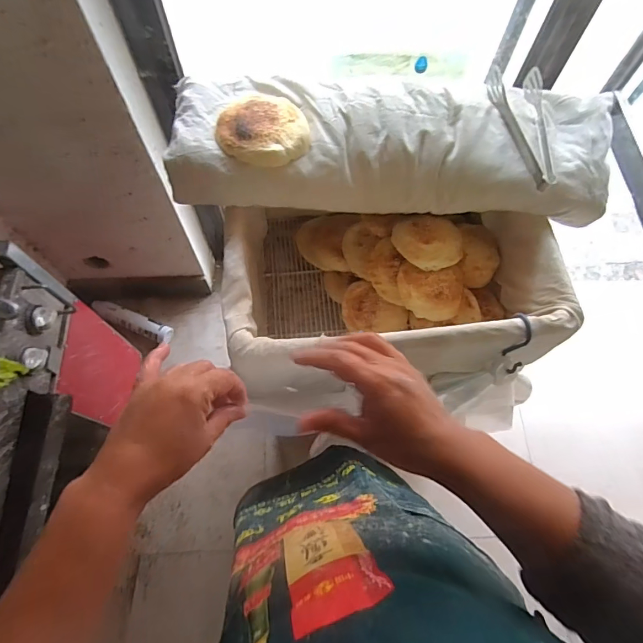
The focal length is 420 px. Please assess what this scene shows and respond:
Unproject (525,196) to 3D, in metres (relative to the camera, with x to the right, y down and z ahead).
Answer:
(0.334, -0.205, 0.690)

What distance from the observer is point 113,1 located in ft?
2.471

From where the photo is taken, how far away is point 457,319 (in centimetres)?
81.3

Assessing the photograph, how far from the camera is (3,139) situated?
0.855m

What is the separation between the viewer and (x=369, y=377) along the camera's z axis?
311mm

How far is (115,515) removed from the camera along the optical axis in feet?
0.898

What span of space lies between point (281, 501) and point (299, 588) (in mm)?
338

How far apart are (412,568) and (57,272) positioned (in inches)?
52.23

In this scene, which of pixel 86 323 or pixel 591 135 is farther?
pixel 86 323

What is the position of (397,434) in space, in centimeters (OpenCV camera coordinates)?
(5.5, 8.2, 30.5)

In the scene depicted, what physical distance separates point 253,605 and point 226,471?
3.077 feet

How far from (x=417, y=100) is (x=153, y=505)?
46.04 inches

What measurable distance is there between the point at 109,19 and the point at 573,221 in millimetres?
891

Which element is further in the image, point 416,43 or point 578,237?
point 578,237

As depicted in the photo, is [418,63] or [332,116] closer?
[332,116]

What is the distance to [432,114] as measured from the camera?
2.299 feet

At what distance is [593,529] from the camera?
281mm

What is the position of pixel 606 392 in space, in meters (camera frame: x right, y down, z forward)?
(0.955, 0.237, 1.410)

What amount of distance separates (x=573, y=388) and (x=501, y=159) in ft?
3.490

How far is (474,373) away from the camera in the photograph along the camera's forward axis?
2.523 feet

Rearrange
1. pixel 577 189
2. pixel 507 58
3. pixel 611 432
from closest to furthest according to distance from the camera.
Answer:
1. pixel 577 189
2. pixel 507 58
3. pixel 611 432

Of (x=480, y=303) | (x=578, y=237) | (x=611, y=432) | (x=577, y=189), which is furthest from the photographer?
(x=578, y=237)

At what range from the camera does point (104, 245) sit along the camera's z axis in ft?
4.018
